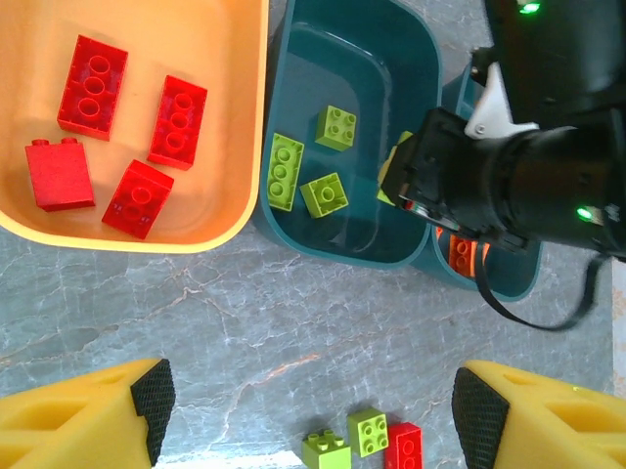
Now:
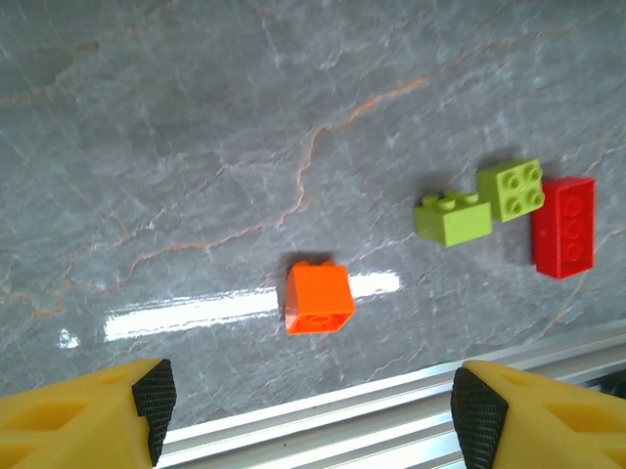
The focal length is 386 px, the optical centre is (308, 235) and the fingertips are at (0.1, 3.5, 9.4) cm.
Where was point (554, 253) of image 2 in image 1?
out of view
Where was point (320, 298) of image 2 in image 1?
out of view
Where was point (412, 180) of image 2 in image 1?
[303, 420]
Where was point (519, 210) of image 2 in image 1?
[372, 450]
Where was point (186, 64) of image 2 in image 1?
[169, 341]
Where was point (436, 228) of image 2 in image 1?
[314, 463]
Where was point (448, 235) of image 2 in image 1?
out of view
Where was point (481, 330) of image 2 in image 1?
out of view
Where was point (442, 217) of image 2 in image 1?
[318, 457]
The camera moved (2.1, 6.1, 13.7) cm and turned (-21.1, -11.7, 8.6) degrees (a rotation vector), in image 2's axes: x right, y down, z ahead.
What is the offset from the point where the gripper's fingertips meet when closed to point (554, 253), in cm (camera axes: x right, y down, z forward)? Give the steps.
Same point in image 1: out of view, so can't triangulate
Depth by eye ≈ 25.5 cm
Right of the camera = (x − centre x) × depth / focal length = (554 − 308) × 25.5 / 386 = 16.3 cm
Down from the camera = (y − centre y) × depth / focal length = (253 − 235) × 25.5 / 386 = 1.2 cm
Offset = (right, down, depth) − fingertips = (16.3, 1.2, 25.5) − (0.1, 3.5, 9.4) = (16.2, -2.3, 16.1) cm
Would the fingertips close on that exact spot? no
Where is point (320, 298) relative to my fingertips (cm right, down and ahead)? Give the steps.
Same point in image 1: out of view, so can't triangulate
Depth by eye ≈ 20.5 cm
Right of the camera = (x − centre x) × depth / focal length = (320 − 308) × 20.5 / 386 = 0.6 cm
Down from the camera = (y − centre y) × depth / focal length = (298 − 235) × 20.5 / 386 = 3.3 cm
Offset = (right, down, depth) − fingertips = (0.6, 3.3, 20.5) − (0.1, 3.5, 9.4) = (0.5, -0.2, 11.1) cm
Would the fingertips close on that exact spot? no
